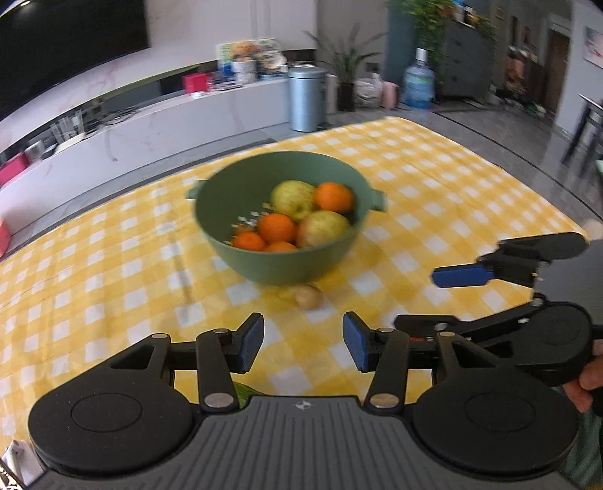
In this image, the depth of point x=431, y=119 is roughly 1.942 meters.
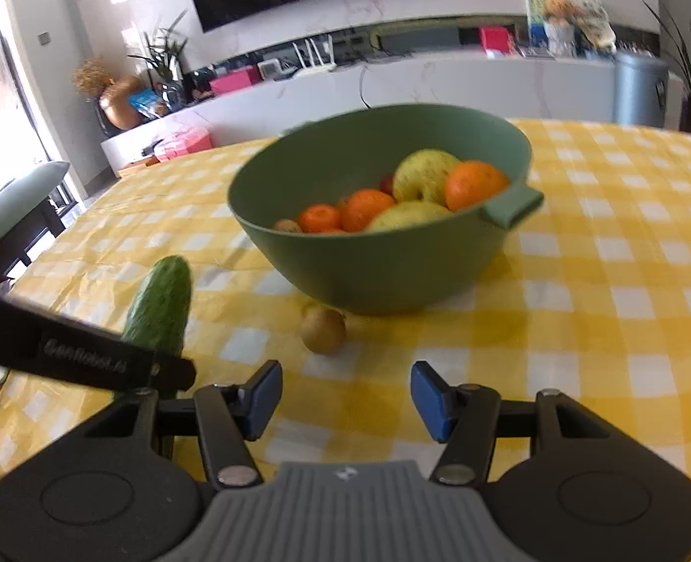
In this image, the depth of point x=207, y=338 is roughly 0.240 meters.
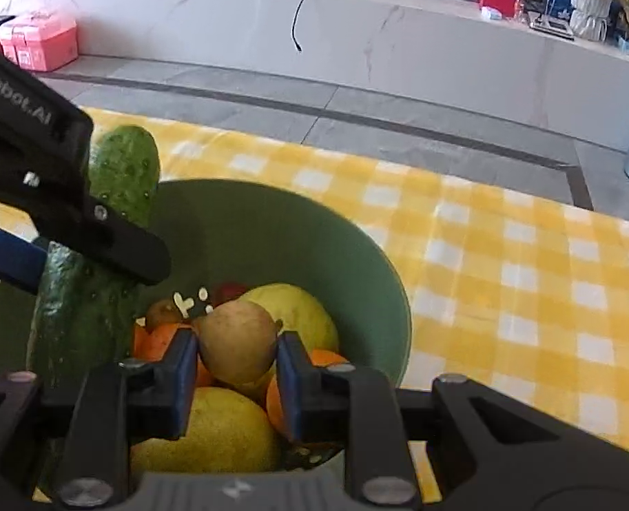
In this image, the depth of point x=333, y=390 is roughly 0.098 meters.
